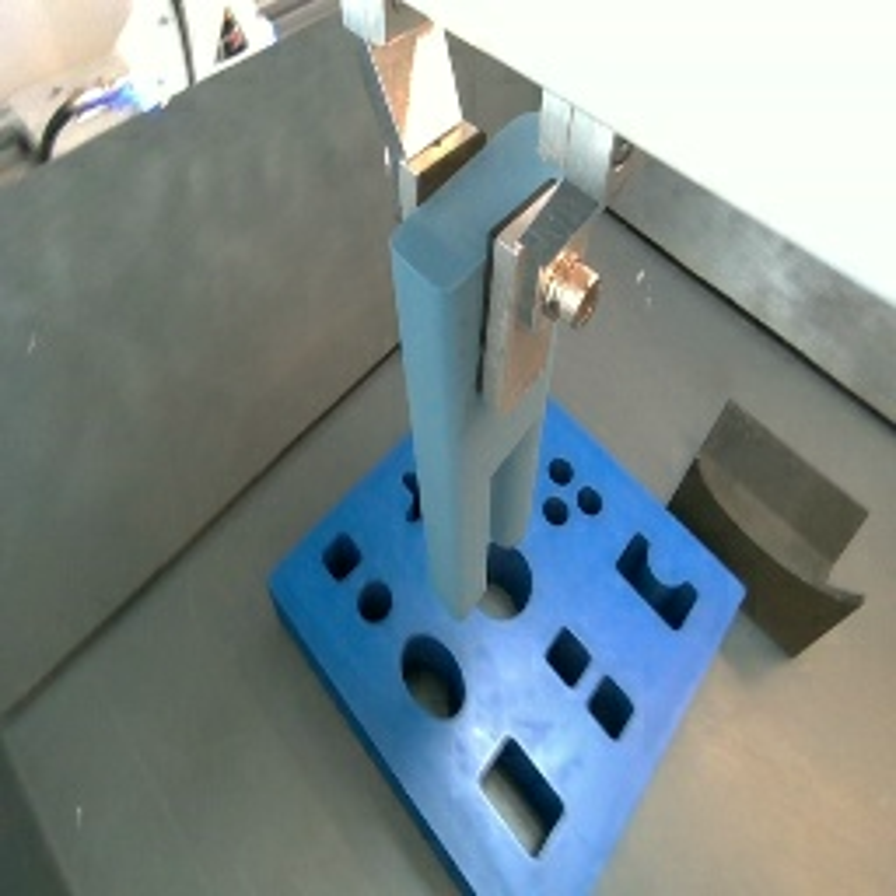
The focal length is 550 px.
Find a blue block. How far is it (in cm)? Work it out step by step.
Location: (530, 687)
Endpoints: (386, 775), (656, 505)
Apparent span = √((656 − 386)² + (775 − 505)²) = 382 px
Actual span ≈ 23.0 cm
Depth = focal length × actual span / apparent span = 550 × 23.0 / 382 = 33.1 cm
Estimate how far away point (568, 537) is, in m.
0.378
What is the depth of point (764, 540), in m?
0.434
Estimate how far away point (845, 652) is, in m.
0.402
